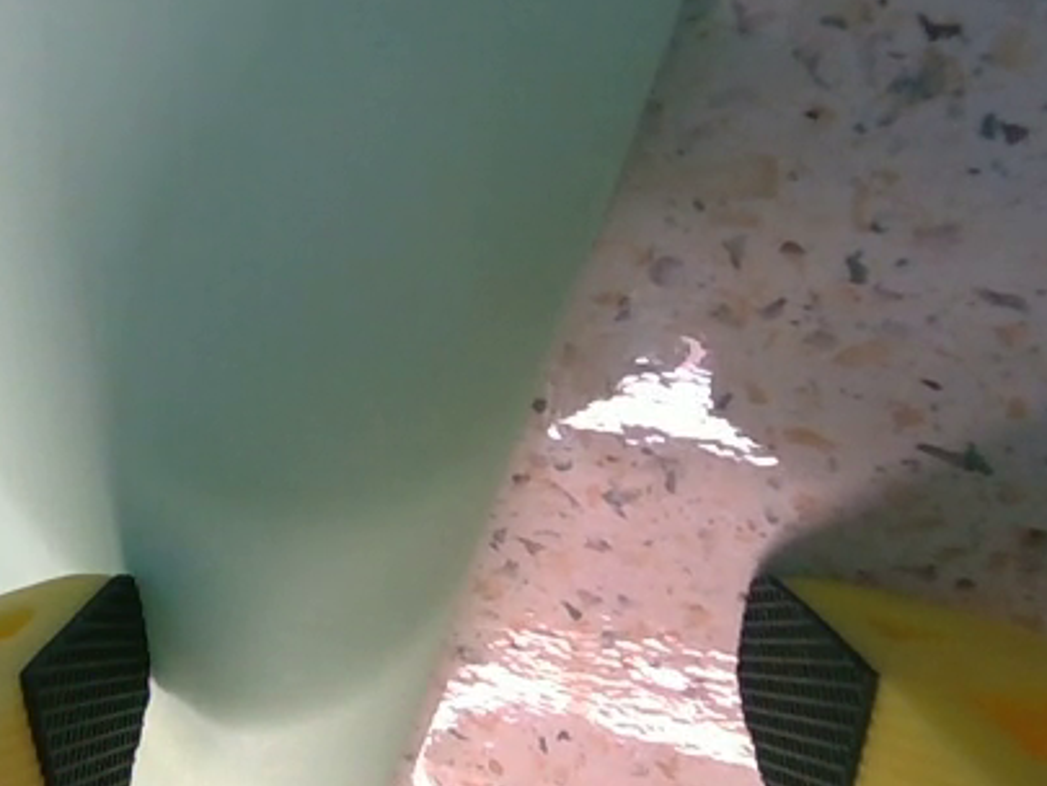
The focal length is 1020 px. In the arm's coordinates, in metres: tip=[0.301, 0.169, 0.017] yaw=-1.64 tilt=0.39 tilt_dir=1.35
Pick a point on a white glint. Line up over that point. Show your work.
White glint: at (652, 407)
Going straight down, the gripper lands at: (485, 551)
Gap right in the image ≈ 0.016 m
Gap up in the image ≈ 0.020 m
Image right, in the arm's axes = (cos(yaw), sin(yaw)) = (cos(-1.64), sin(-1.64)) = (-0.069, -0.998)
Image up, in the arm's axes = (-sin(yaw), cos(yaw)) = (0.998, -0.069)
Move = gap right × image right + gap up × image up = 0.016 × (-0.069, -0.998) + 0.020 × (0.998, -0.069) = (0.019, -0.017) m
New position = tip + move = (0.301, 0.169) + (0.019, -0.017) = (0.320, 0.152) m
Distance to move = √(0.019² + (-0.017)²) = 0.025 m
Lined up already (within 0.02 m)? 0.025 ≥ 0.02, so no
